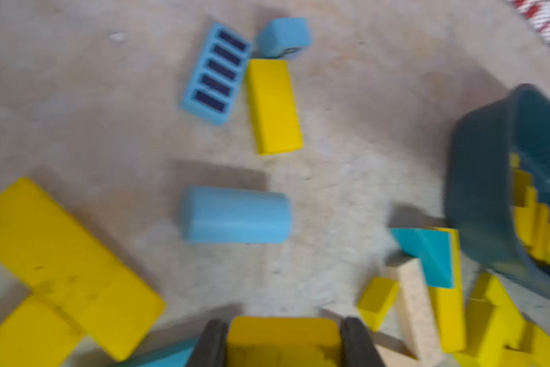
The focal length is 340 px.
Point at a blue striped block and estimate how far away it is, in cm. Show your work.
Location: (220, 66)
Edges: (201, 117), (235, 32)
Apparent size = sqrt((235 - 201)**2 + (117 - 32)**2) = 92 px
Actual size ~ 6.0 cm
Distance = focal length * actual size / apparent size = 340 * 6.0 / 92 = 22.2 cm
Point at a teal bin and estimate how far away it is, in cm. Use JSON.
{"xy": [480, 169], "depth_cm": 29.4}
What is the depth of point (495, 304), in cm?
30.9
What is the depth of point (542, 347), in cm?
33.4
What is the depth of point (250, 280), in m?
0.214
